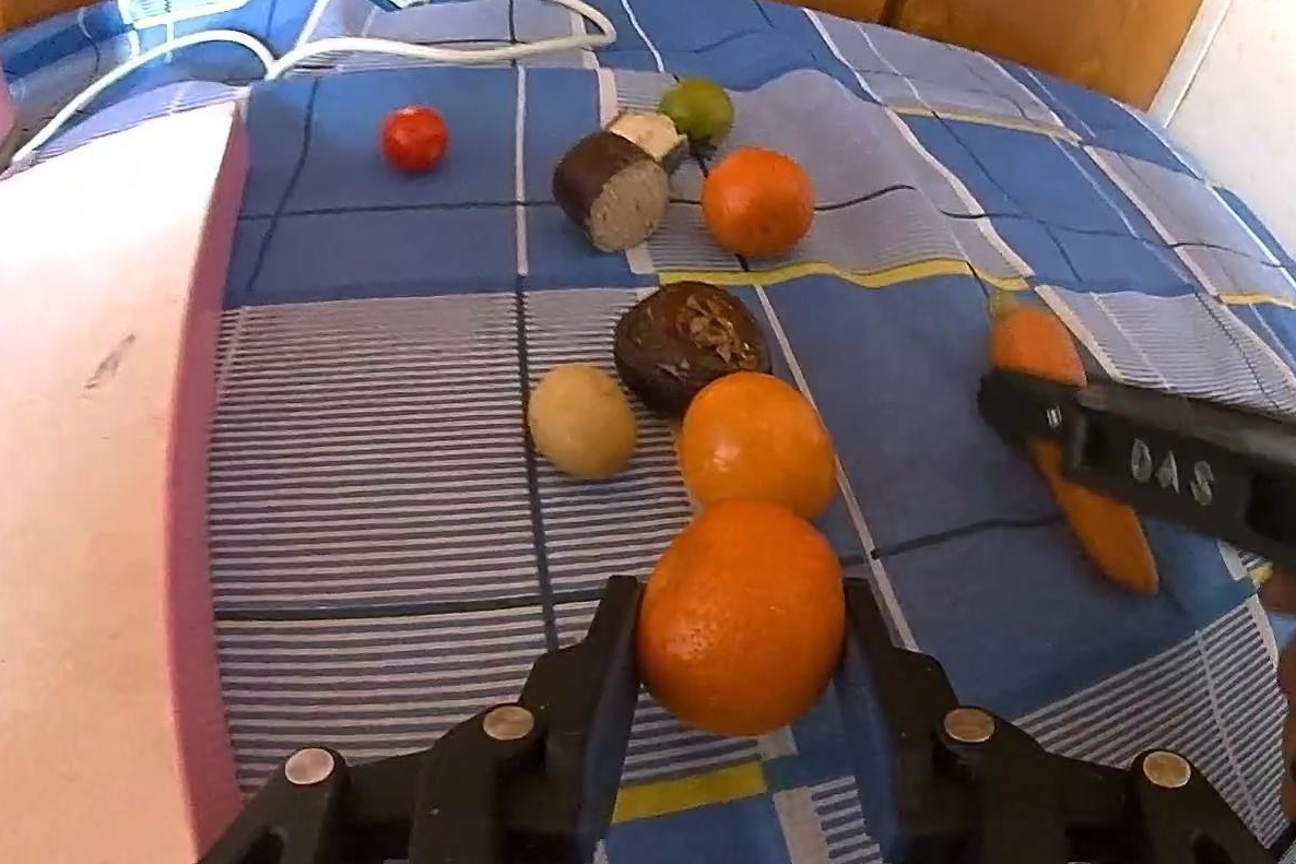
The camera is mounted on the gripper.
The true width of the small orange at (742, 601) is 3 centimetres.
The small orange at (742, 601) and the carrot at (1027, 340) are 15 centimetres apart.
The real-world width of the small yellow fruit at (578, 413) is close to 3 centimetres.
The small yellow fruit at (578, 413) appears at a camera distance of 15 centimetres.
